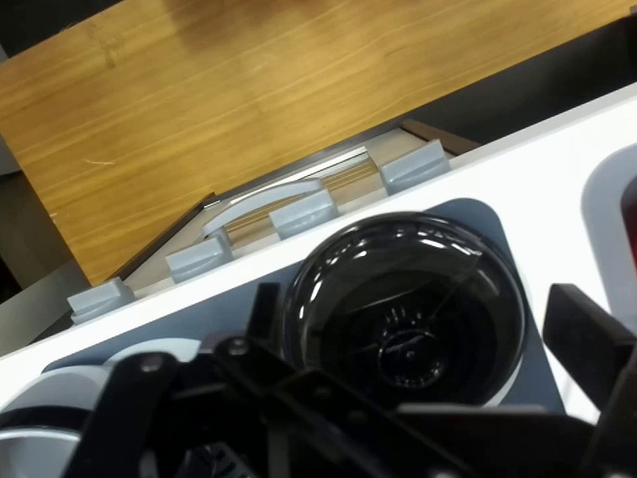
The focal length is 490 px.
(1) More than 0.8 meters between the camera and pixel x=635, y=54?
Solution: No
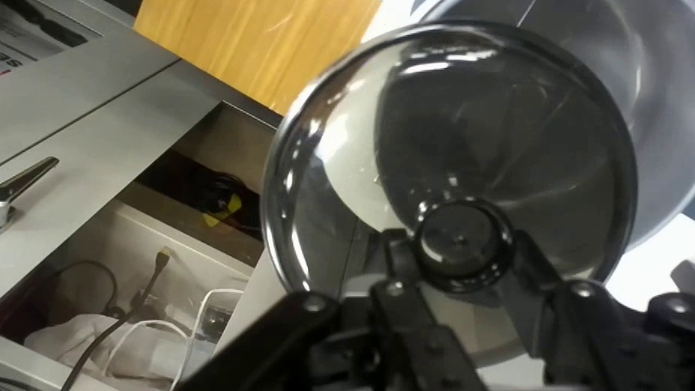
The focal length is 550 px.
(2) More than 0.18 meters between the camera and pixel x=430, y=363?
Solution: No
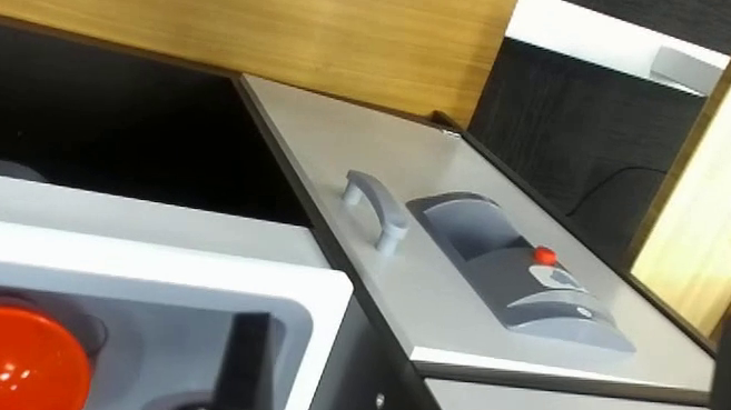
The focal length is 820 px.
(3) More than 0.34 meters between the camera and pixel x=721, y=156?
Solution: Yes
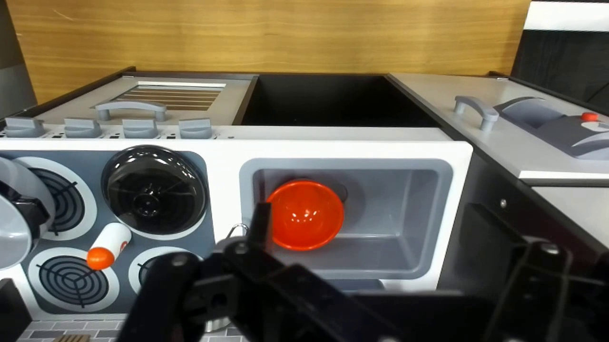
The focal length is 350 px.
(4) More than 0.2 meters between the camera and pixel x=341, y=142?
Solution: Yes
